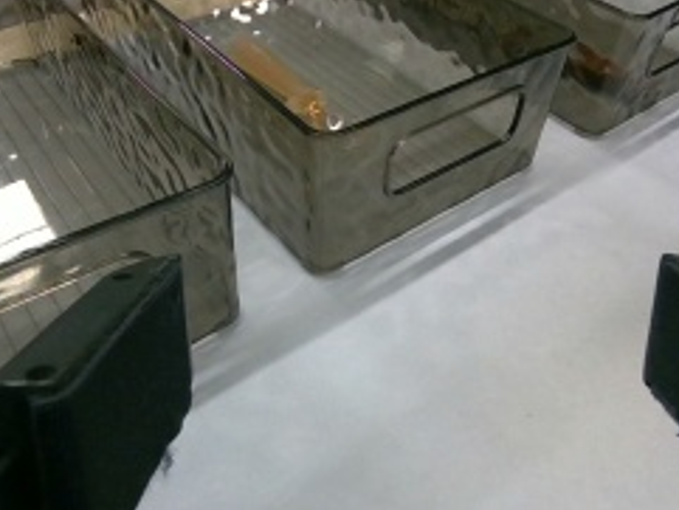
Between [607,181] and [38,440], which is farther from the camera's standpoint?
[607,181]

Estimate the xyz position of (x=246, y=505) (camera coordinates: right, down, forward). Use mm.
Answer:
(-30, 82, 202)

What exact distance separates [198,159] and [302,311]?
78mm

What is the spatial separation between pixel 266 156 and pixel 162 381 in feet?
0.597

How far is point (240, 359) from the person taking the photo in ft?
0.796

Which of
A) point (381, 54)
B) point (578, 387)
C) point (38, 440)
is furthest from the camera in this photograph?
point (381, 54)

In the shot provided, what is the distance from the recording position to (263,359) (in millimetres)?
243

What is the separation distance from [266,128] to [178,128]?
0.037 m

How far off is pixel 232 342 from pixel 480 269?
11.6 cm

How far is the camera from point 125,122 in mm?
281

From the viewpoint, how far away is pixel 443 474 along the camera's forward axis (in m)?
0.211

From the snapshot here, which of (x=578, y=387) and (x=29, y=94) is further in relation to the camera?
(x=29, y=94)

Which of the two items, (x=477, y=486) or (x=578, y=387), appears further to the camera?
(x=578, y=387)

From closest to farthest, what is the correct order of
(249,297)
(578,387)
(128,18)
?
(578,387) < (249,297) < (128,18)

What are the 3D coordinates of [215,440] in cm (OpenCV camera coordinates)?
(-4.3, 6.5, 21.8)

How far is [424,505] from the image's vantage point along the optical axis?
7.98 inches

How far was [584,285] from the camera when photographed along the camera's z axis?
0.274m

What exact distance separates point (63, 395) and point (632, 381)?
22.9 cm

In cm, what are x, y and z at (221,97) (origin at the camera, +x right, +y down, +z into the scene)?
(-5.2, -7.0, 27.2)

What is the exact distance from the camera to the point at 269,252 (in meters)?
0.284

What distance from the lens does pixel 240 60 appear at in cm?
39.3

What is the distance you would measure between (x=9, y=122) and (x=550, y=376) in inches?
12.19

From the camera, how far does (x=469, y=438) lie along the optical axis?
22.0 centimetres
